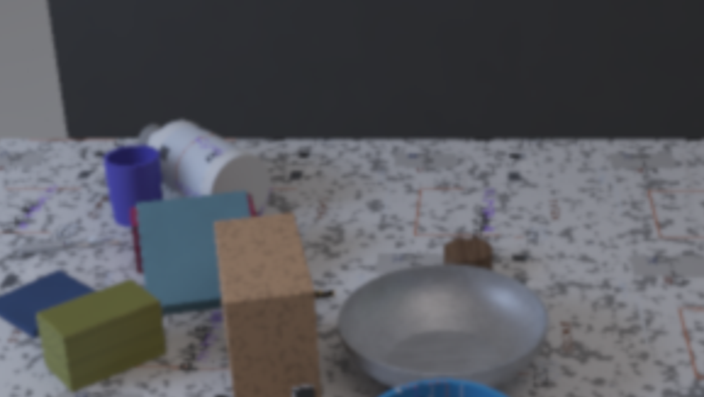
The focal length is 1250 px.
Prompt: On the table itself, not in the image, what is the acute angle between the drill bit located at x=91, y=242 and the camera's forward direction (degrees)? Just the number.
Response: 85

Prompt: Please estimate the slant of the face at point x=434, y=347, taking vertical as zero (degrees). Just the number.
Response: 90

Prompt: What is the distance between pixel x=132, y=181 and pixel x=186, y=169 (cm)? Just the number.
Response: 5.0

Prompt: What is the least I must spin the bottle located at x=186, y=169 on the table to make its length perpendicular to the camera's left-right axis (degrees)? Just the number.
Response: 37

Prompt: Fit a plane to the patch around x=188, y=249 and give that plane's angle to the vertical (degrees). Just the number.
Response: 61

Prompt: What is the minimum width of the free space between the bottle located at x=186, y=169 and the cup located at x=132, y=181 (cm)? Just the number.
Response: 0.9

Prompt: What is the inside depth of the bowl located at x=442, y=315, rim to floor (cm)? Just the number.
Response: 3.7

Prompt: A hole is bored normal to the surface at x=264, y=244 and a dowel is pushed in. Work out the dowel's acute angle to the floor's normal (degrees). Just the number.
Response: 0

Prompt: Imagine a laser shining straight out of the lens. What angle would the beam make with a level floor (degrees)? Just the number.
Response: 26

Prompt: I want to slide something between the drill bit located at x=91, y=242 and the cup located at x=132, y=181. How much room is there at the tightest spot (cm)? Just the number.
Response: 2.9

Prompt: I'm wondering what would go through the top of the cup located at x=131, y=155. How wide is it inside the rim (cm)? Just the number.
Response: 4.3

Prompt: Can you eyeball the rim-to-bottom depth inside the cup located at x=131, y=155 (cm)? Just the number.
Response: 5.7

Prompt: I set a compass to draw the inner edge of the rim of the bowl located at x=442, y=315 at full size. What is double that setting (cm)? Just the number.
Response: 14.4

